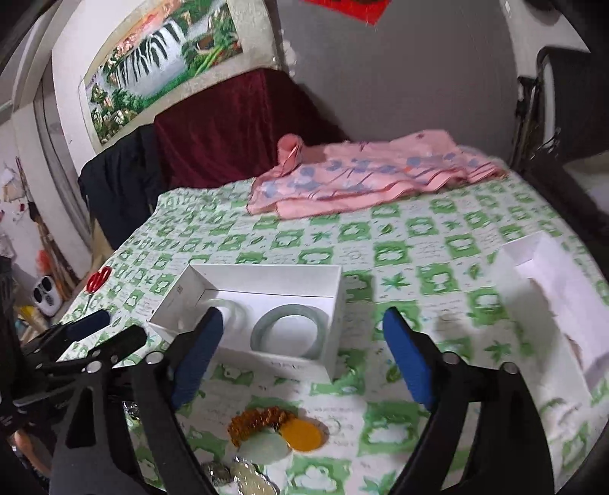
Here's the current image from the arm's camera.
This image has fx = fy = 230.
### Estimate depth: pixel column 284, row 222. Measure in inches. Just the number.
14.7

### Hey, which is nearer the camera, pixel column 128, row 330 or pixel column 337, row 126?
pixel column 128, row 330

### Compute the depth of pixel column 482, row 128 in camera coordinates. Measure in inches. Just the number.
19.8

### Tell me whether pixel column 431, row 363 is closer to the camera than pixel column 421, row 200. (yes/no)
yes

### For this image, determine the depth of pixel column 112, row 275. Measure in inches. Just the number.
15.2

